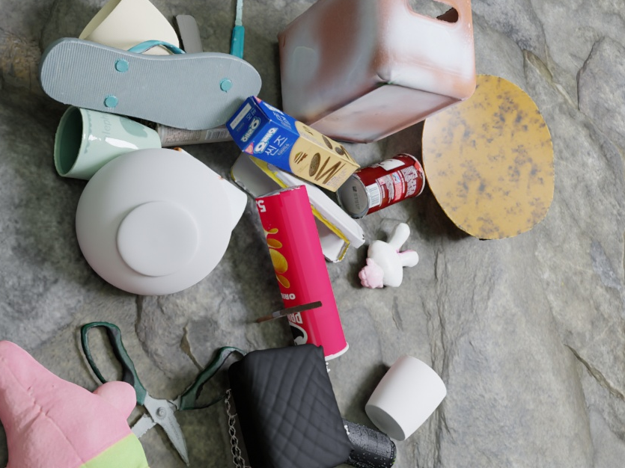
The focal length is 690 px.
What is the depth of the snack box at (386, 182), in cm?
102.4
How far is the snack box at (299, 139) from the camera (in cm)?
91.2
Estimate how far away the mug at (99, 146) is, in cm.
81.3
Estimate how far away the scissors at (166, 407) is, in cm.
80.9
